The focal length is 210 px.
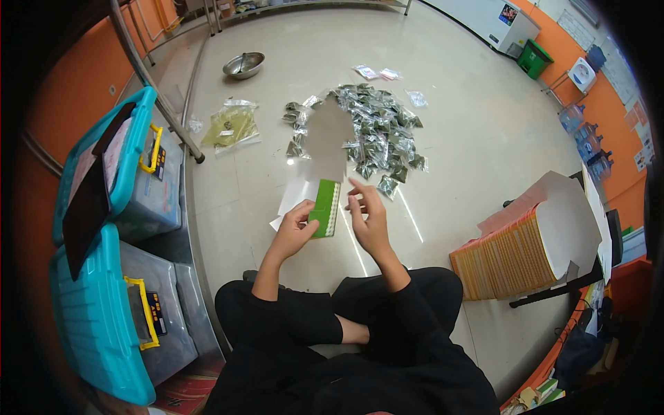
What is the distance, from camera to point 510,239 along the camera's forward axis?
1.262 feet

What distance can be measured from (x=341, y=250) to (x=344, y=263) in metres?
0.044

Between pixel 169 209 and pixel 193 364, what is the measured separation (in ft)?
1.372

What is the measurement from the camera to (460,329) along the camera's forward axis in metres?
0.535

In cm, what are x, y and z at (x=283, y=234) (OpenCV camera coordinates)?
(-9.0, 4.1, 35.9)

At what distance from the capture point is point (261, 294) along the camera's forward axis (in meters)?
0.346

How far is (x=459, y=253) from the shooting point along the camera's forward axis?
58.8 centimetres

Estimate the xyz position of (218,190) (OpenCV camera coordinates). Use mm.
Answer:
(-419, -72, 674)

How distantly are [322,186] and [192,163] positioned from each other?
0.643 meters

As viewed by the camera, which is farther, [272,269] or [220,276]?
[220,276]

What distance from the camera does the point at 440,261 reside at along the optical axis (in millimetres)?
646

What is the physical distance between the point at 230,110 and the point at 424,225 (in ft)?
3.040

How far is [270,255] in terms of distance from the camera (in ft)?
1.172

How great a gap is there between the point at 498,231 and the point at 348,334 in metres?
0.462

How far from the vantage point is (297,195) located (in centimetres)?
56.1

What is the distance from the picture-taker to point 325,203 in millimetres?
394

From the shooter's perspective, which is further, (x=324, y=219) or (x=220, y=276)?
(x=220, y=276)

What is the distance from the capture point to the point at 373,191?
378mm

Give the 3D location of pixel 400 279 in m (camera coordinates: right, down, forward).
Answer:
(0.118, 0.124, 0.359)

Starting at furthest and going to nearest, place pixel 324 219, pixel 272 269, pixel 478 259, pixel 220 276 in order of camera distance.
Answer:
pixel 220 276, pixel 478 259, pixel 324 219, pixel 272 269

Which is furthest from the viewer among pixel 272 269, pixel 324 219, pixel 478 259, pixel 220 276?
pixel 220 276

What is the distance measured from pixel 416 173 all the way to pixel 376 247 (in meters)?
0.498

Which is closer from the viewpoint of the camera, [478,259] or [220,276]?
[478,259]
